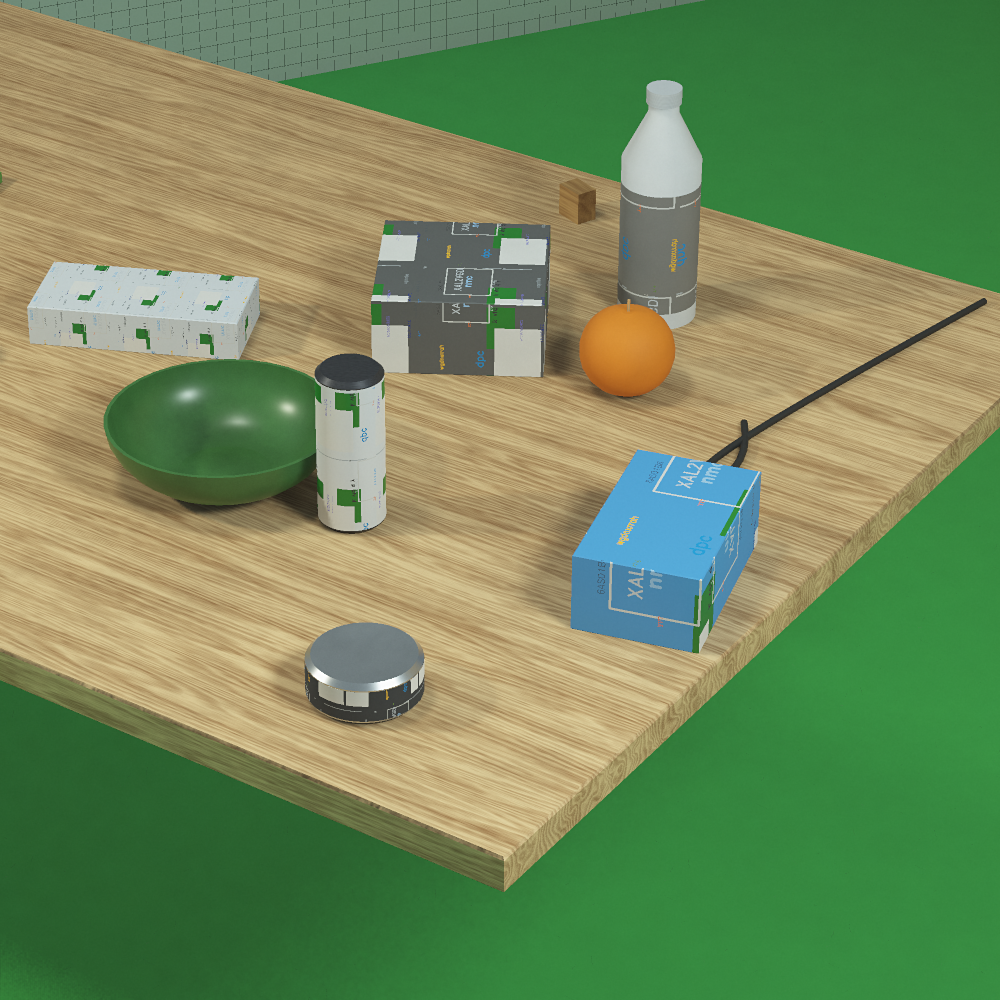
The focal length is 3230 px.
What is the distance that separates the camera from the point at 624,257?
276.1cm

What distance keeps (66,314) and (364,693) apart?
0.614m

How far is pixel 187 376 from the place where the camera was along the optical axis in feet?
8.575

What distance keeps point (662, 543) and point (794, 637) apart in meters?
1.606

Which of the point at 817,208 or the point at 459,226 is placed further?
the point at 817,208

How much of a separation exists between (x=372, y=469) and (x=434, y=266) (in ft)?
1.037

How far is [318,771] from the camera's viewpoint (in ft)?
7.317

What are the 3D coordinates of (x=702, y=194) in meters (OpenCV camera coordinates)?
(0.312, -0.471, 4.988)

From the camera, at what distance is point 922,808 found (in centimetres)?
365.3

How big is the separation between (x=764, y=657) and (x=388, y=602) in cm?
155.4

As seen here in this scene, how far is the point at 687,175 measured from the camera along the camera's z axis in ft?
8.886

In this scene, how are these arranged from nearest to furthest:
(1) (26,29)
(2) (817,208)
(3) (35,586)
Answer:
(3) (35,586)
(1) (26,29)
(2) (817,208)

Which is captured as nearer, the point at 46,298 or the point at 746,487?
the point at 746,487

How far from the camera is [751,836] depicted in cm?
360.6

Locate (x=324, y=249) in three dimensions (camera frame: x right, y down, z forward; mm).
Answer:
(-158, -225, 2903)

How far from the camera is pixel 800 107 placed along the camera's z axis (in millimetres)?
5265

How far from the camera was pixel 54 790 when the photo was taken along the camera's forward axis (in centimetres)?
366.9

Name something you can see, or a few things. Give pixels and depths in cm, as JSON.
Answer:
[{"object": "bowl", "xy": [216, 430], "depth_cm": 261.0}]
